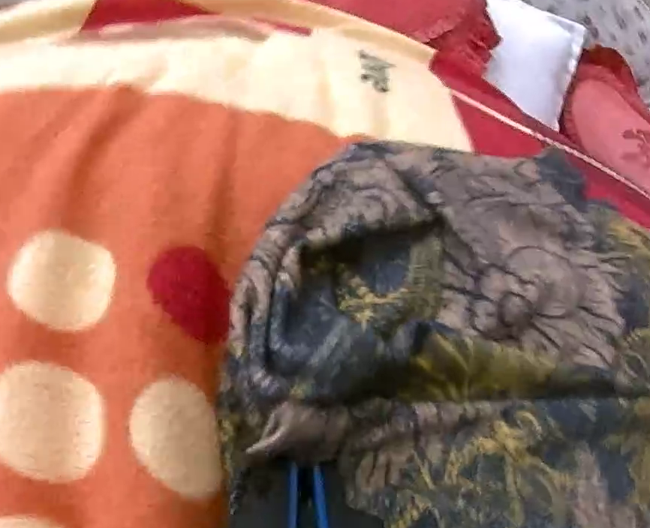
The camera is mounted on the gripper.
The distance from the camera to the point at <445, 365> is 132 mm.
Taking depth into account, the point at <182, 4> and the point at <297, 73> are 148 mm apart.
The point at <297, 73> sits 211 mm from the camera.
